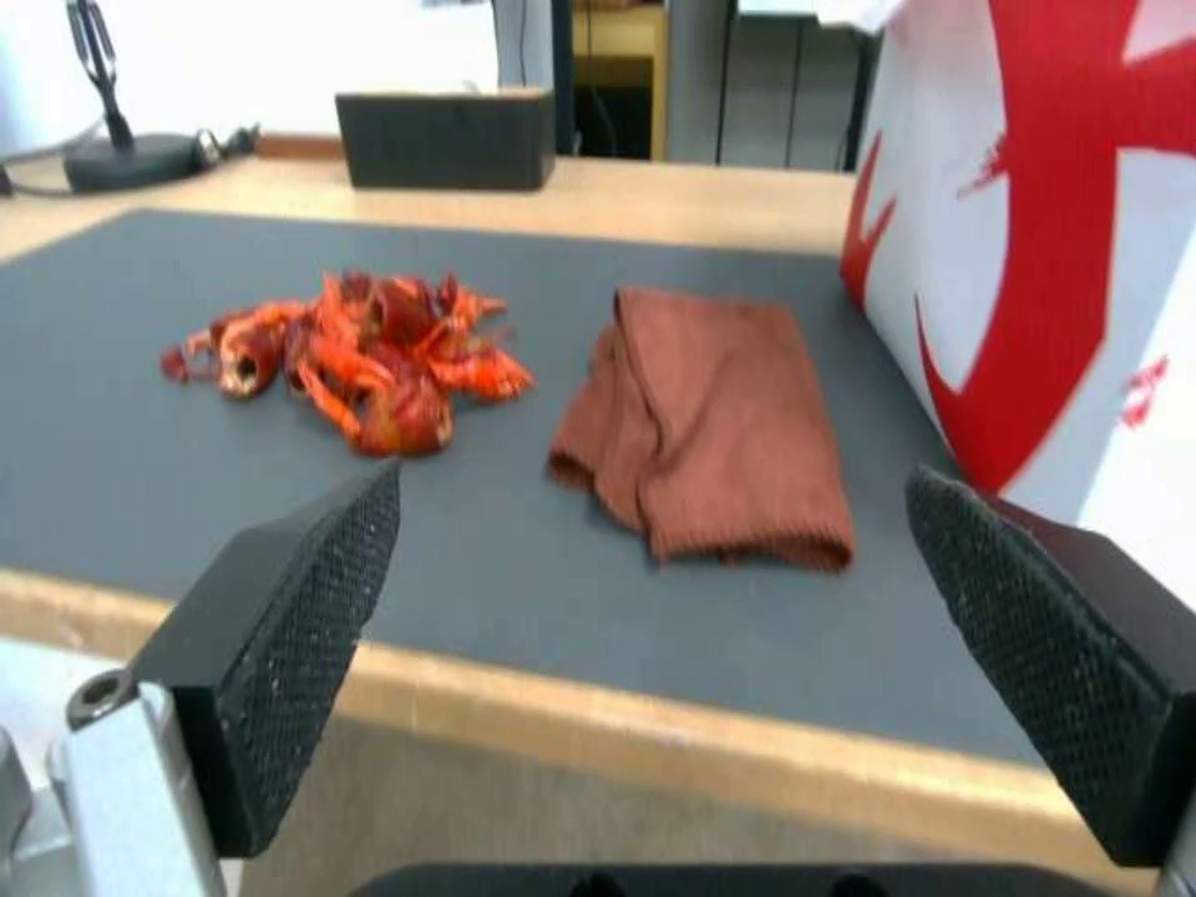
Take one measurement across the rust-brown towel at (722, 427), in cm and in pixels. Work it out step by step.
True size ≈ 13.5 cm
Edge pixels: (564, 417), (833, 435)
Apparent size = √((833 − 564)² + (435 − 417)²) = 270 px
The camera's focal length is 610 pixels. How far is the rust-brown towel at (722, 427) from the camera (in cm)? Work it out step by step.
Depth = focal length × true size / apparent size = 610 × 13.5 / 270 = 30.5 cm
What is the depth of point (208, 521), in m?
0.281
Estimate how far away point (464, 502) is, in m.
0.289
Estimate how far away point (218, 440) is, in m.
0.327
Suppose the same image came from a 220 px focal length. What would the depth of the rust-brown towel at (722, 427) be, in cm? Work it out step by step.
Depth = focal length × true size / apparent size = 220 × 13.5 / 270 = 11.0 cm
